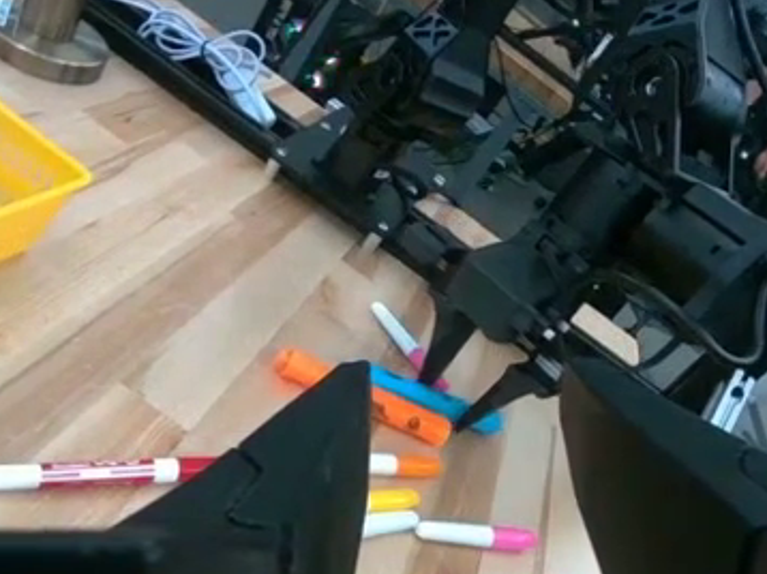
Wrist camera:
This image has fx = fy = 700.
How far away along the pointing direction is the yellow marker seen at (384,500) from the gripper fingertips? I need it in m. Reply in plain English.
The forward offset of the yellow marker seen at (384,500) from the gripper's fingertips along the gripper's axis is 0.222 m.
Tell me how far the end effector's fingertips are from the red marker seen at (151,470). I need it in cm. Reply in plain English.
Right now, the red marker seen at (151,470) is 25.5 cm from the gripper tips.
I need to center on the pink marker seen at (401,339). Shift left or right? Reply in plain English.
The pink marker seen at (401,339) lies to the gripper's left.
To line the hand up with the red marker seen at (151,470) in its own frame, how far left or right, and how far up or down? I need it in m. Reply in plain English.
To center the red marker seen at (151,470) on the tool axis, the gripper moves 0.130 m left and 0.138 m down.
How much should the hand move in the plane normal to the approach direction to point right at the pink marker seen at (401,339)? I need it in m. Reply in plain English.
The sideways and vertical offset from the gripper's axis to the pink marker seen at (401,339) is 0.017 m left and 0.167 m down.
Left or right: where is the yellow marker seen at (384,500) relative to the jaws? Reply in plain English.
Relative to the end effector, the yellow marker seen at (384,500) falls on the left.
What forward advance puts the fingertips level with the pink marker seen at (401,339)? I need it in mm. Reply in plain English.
Along the gripper's pointing direction, the pink marker seen at (401,339) lies ahead of the fingertips by 374 mm.
